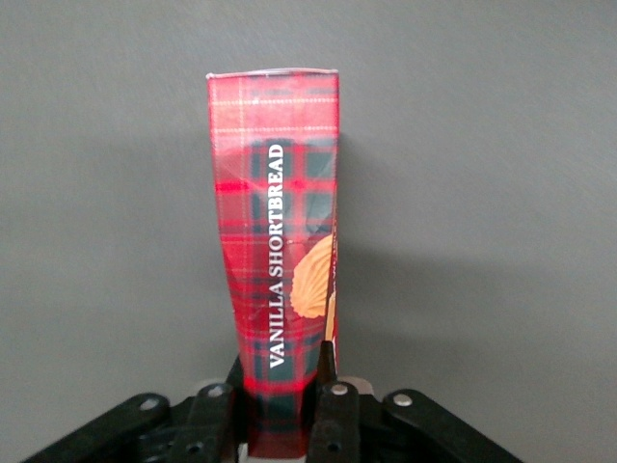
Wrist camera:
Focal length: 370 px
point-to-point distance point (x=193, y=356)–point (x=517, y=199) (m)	0.237
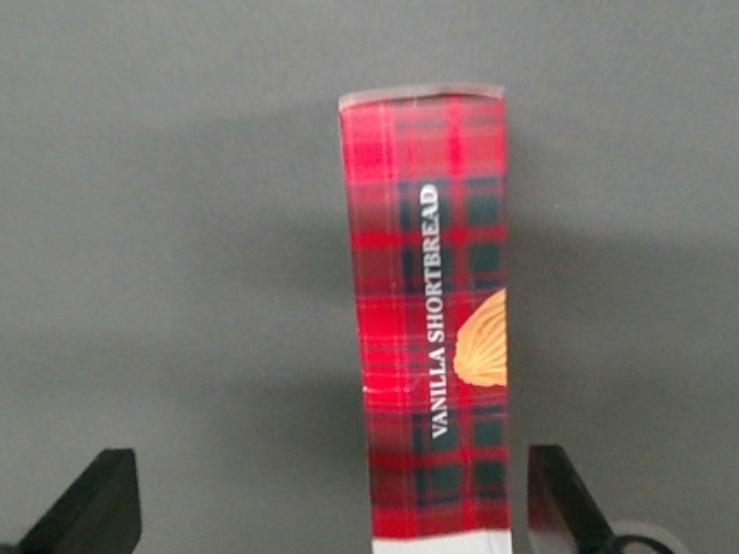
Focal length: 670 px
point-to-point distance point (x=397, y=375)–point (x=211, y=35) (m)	0.159
